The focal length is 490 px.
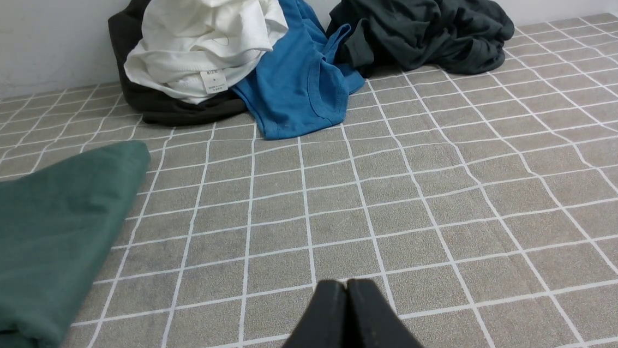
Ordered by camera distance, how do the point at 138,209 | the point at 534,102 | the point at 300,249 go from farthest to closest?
1. the point at 534,102
2. the point at 138,209
3. the point at 300,249

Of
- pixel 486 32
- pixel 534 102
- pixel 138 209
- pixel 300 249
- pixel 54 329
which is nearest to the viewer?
pixel 54 329

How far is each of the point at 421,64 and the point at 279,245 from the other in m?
0.370

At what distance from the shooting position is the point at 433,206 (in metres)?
0.406

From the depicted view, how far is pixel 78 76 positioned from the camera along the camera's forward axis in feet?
2.628

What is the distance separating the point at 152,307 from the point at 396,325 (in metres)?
0.300

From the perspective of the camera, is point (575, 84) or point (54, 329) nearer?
point (54, 329)

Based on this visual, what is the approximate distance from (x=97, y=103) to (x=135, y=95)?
11.5cm

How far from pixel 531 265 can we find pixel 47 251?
1.146 feet

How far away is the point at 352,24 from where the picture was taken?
63.2 centimetres

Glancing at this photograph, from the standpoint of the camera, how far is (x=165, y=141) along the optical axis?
579 millimetres

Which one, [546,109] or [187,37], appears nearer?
[546,109]

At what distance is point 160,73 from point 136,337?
1.193ft

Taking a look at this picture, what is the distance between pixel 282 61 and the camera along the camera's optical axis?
0.617 m

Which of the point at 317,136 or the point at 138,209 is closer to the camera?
the point at 138,209

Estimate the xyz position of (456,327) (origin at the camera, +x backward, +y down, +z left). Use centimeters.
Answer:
(-29.8, 9.4, -9.0)

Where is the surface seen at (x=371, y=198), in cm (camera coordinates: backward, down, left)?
(-42.8, 2.2, -5.4)

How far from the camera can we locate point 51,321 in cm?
32.2

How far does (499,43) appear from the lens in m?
0.631

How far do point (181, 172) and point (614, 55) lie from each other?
21.45 inches

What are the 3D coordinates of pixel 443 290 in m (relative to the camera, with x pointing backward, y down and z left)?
(-0.326, 0.078, -0.090)

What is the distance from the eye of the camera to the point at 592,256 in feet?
1.093

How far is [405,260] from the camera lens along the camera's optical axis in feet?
1.165
